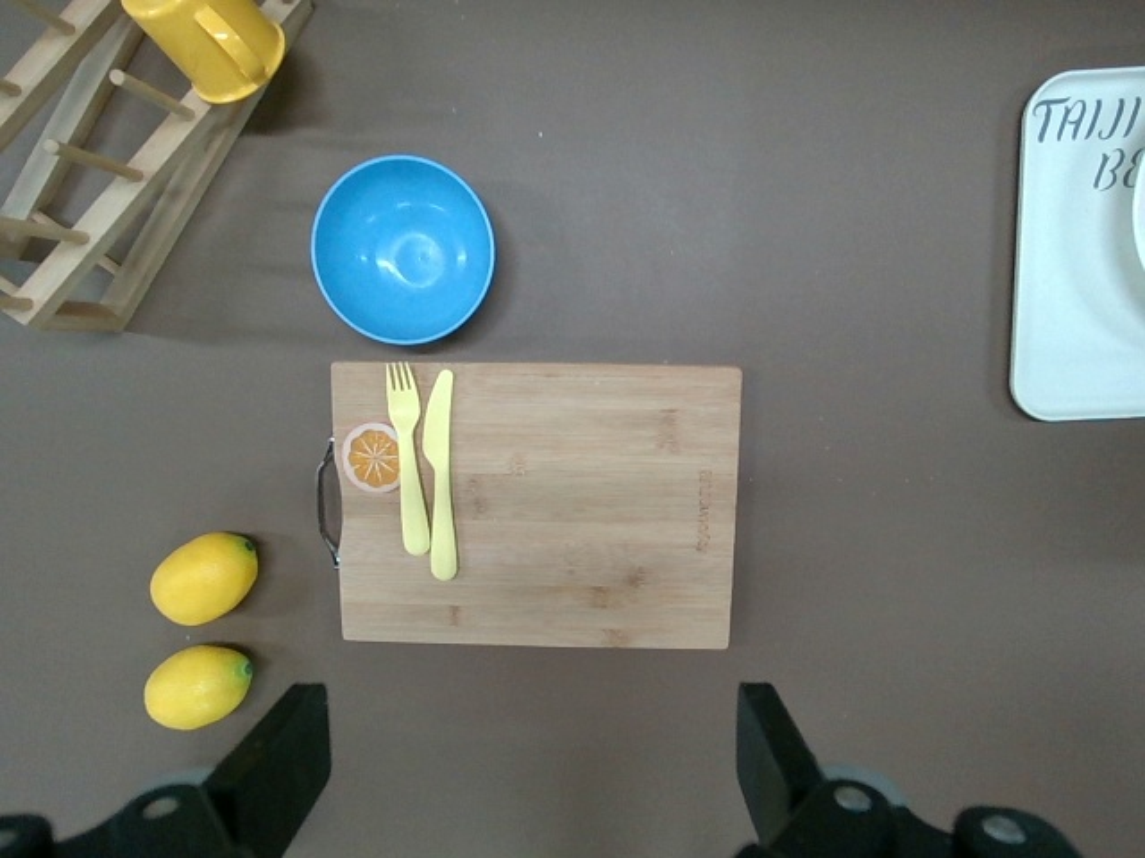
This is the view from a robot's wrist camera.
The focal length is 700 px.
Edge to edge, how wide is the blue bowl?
13.3cm

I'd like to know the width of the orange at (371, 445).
4.6cm

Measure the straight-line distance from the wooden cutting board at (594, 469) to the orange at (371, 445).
18.2cm

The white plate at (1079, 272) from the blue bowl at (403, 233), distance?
53.4cm

